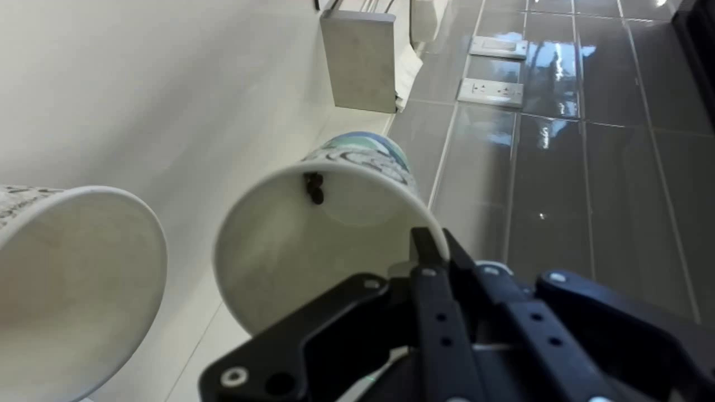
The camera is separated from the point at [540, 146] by 63.9cm.
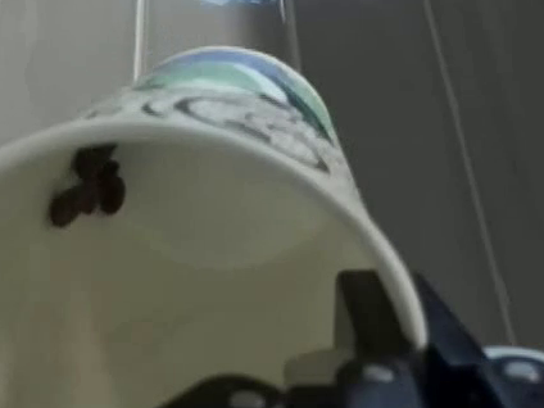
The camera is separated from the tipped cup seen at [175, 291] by 22.2cm.
